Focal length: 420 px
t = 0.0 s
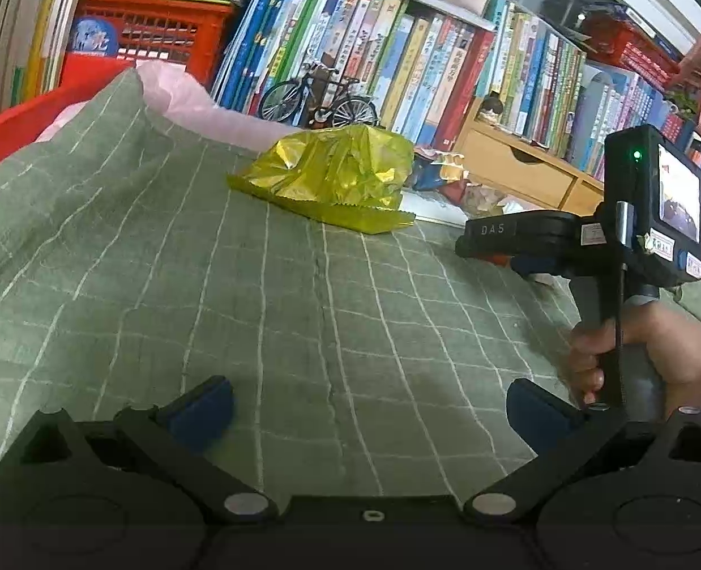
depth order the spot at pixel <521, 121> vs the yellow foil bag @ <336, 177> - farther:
The spot at pixel <521, 121>
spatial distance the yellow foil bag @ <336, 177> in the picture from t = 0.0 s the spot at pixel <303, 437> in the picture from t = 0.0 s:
9 inches
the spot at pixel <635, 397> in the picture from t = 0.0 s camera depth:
8 inches
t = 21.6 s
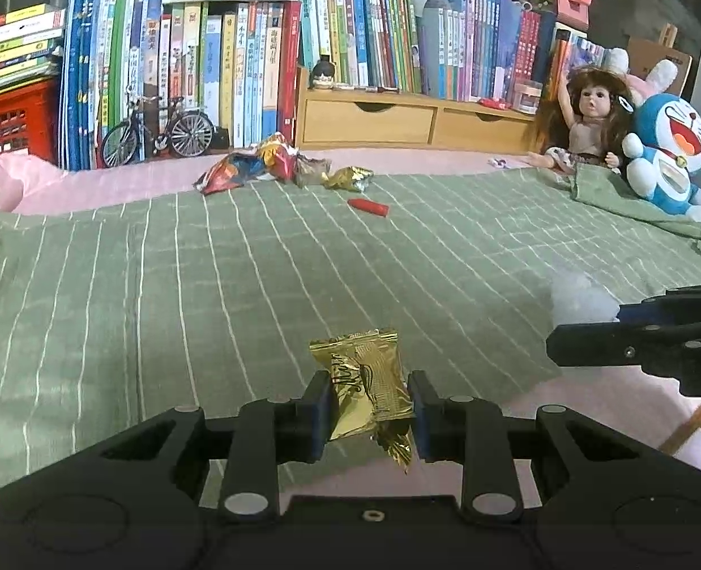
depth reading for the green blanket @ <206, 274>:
12 inches
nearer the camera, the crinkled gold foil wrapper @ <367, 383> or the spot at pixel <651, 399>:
The crinkled gold foil wrapper @ <367, 383>
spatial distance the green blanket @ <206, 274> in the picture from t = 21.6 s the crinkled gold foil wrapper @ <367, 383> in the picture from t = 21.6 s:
8 inches
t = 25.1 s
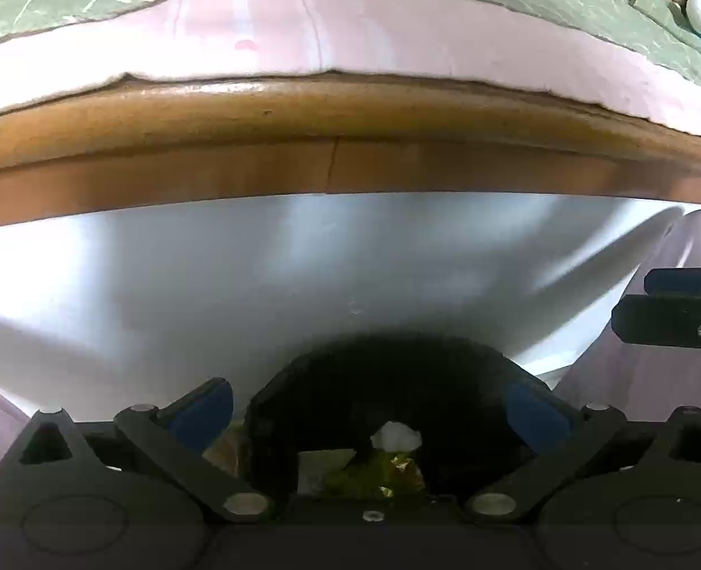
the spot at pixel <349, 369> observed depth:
15 inches
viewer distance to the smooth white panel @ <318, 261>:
10 inches
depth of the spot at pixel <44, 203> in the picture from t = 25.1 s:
5 inches
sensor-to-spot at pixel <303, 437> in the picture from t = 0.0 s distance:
6 inches
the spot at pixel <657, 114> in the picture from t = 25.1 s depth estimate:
7 inches
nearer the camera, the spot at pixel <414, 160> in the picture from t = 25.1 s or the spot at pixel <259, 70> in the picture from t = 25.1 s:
The spot at pixel <259, 70> in the picture from t = 25.1 s
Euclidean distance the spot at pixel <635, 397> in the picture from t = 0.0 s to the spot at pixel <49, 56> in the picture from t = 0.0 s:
25 inches
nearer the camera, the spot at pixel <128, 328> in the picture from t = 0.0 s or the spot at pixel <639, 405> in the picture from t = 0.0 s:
The spot at pixel <128, 328> in the picture from t = 0.0 s
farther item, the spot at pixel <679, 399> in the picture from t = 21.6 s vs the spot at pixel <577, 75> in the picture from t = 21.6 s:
The spot at pixel <577, 75> in the picture from t = 21.6 s
